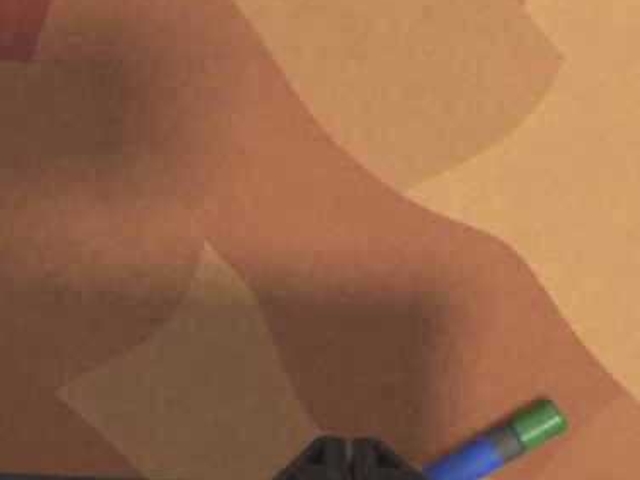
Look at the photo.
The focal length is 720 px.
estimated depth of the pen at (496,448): 18.6cm.
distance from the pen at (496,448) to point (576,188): 7.0cm.
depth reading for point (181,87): 17.7cm.
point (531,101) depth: 17.8cm.
